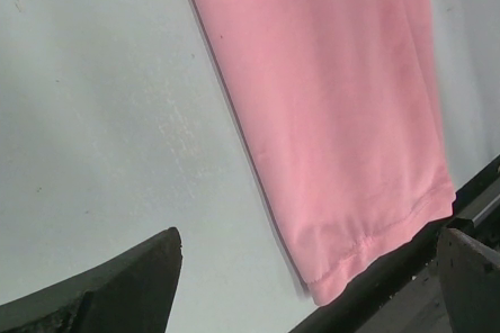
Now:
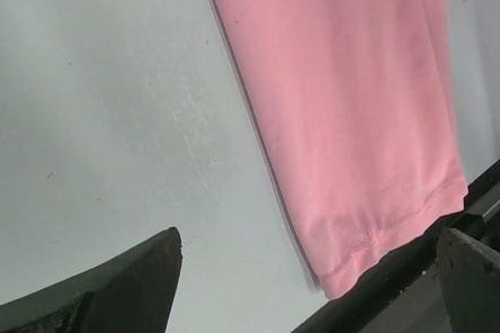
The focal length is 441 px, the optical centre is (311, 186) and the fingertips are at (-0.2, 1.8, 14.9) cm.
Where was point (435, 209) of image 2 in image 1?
[422, 216]
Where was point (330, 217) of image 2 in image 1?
[318, 225]
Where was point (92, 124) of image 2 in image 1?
[81, 139]
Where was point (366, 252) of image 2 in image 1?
[354, 258]
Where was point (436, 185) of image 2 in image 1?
[423, 191]
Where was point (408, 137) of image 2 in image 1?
[394, 145]
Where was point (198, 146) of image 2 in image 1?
[185, 158]
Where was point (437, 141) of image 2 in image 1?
[424, 148]
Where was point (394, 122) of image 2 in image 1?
[380, 130]
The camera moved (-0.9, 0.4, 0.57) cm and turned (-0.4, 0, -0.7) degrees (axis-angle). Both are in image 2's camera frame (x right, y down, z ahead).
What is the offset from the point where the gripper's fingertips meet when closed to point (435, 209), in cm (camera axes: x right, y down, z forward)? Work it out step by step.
Same point in image 1: (422, 216)
Lens distortion: small
With the camera's turn undone = (422, 216) rotated by (0.4, 0, 0.7) degrees = (422, 214)
Disparity in x = 422 - 435 = -13 px
Pixels from centre = 422 - 311 = 111 px
Depth = (focal length * move right - pixels from centre * move ahead) / disparity = (441 * (-0.9) - 111 * 0.57) / (-13) = (-396.9 - 63.27) / (-13) = -460.17 / (-13) = 35.4 cm
Right of the camera = (x - centre x) * depth / focal length = (435 - 311) * 35.4 / 441 = 10.0 cm
Down from the camera = (y - centre y) * depth / focal length = (209 - 186) * 35.4 / 441 = 1.8 cm
Offset = (right, down, depth) - fingertips = (10.0, 1.8, 35.4) - (-0.2, 1.8, 14.9) = (10.2, 0.0, 20.5) cm
Is that point where the fingertips would close? no
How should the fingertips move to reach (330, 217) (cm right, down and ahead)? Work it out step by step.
Same point in image 1: (318, 225)
Lens distortion: small, but the point shifts too little to triangulate reliably
Depth by eye ≈ 30.5 cm
Right of the camera = (x - centre x) * depth / focal length = (330 - 311) * 30.5 / 441 = 1.3 cm
Down from the camera = (y - centre y) * depth / focal length = (217 - 186) * 30.5 / 441 = 2.1 cm
Offset = (right, down, depth) - fingertips = (1.3, 2.1, 30.5) - (-0.2, 1.8, 14.9) = (1.5, 0.3, 15.6) cm
Is that point where the fingertips would close? no
